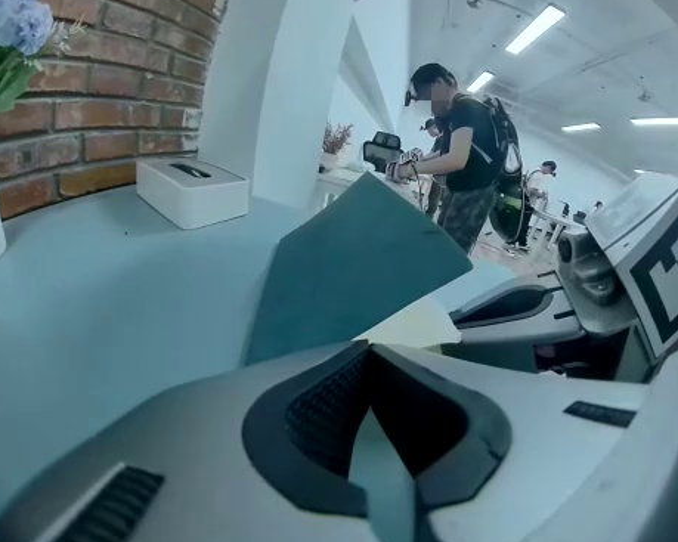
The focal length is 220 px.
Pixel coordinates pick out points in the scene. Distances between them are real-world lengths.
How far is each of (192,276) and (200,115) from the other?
511 millimetres

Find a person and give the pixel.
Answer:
(454, 154)

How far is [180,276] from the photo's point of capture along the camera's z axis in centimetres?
20.6

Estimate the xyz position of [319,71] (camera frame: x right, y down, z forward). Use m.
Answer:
(-0.083, -0.619, 0.535)

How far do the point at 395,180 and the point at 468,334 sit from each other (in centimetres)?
115.3

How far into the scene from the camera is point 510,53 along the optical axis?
5.934 feet

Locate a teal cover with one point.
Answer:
(343, 271)

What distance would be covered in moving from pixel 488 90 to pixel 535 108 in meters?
1.202

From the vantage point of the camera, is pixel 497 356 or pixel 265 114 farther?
pixel 265 114

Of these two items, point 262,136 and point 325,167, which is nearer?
point 262,136

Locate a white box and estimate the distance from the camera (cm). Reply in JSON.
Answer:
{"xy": [192, 189], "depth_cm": 26.0}

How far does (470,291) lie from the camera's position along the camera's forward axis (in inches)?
11.10

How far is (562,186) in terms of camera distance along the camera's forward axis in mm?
2909

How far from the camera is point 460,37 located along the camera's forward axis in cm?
190.3

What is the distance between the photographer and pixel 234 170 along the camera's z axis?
50.3cm

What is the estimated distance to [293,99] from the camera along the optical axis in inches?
19.54

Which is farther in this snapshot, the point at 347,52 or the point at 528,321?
the point at 347,52

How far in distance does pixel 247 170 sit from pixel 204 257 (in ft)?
1.131

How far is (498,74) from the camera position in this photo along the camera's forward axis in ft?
8.322

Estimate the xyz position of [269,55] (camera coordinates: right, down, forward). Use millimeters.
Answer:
(-175, -461, 349)
